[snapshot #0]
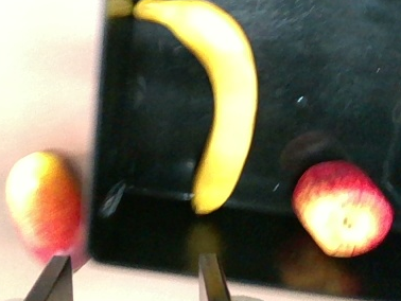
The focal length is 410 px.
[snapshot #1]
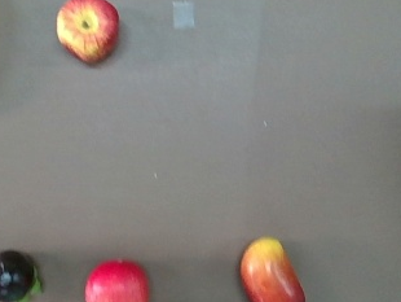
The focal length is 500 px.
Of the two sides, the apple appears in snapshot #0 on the right.
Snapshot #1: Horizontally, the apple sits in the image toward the left.
